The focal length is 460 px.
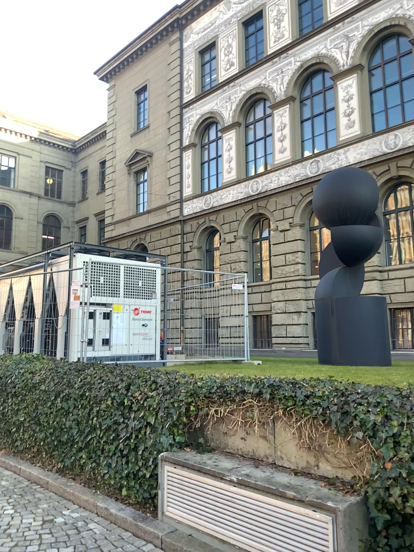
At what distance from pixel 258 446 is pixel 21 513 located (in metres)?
2.22

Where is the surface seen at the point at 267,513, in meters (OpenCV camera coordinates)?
(0.40, 1.58, 2.97)

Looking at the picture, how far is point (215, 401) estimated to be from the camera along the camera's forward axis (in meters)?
3.87

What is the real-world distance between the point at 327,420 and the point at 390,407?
1.53 ft

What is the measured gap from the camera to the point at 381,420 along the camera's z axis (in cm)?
276

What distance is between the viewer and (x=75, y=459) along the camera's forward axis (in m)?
4.93

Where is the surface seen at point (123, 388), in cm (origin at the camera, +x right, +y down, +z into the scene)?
(-87, 123, 477)

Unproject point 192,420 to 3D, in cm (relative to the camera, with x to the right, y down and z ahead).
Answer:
(-12, 130, 396)

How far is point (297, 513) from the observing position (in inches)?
111

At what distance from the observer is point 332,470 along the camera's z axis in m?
3.05

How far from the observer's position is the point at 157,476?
152 inches

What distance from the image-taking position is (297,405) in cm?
329

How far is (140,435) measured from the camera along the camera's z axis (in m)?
4.17

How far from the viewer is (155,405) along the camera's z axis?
4270 mm
